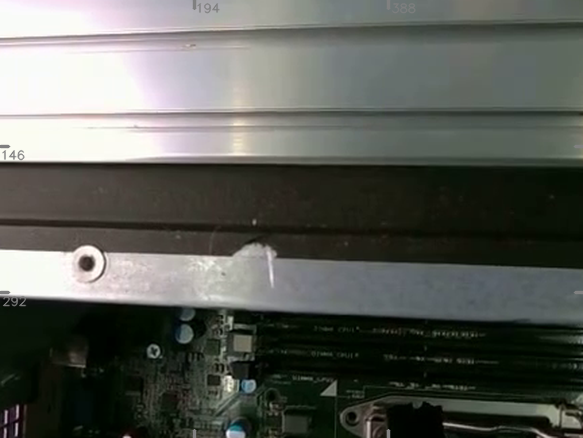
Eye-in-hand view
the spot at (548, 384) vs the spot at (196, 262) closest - the spot at (196, 262)
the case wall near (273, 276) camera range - 6.8 centimeters
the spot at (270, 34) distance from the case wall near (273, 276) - 20.5 centimeters
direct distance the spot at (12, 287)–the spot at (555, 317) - 7.0 centimeters
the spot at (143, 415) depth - 22.0 centimeters
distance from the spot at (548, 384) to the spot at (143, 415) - 15.9 centimeters
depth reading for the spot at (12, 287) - 7.3 centimeters
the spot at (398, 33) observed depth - 24.2 centimeters
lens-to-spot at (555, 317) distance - 6.3 centimeters
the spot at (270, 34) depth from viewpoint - 25.0 centimeters
